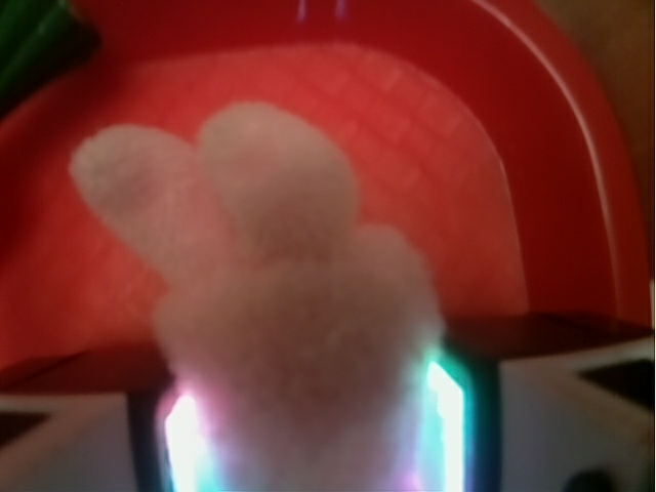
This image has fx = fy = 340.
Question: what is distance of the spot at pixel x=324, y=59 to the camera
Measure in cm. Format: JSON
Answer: {"value_cm": 6.5}

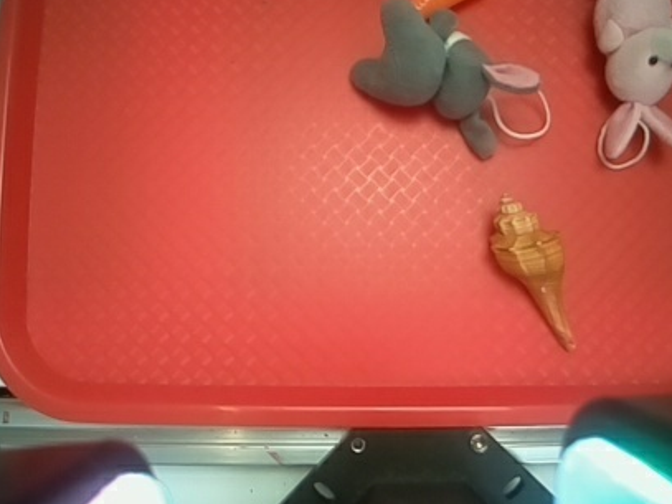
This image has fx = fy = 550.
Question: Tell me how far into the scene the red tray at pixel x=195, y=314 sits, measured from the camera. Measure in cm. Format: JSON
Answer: {"value_cm": 28.8}

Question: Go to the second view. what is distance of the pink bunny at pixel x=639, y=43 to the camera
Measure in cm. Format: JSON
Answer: {"value_cm": 26.1}

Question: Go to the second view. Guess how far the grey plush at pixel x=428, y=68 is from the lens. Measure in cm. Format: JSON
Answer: {"value_cm": 26.2}

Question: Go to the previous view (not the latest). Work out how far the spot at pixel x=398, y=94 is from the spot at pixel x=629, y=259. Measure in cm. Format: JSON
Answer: {"value_cm": 5.3}

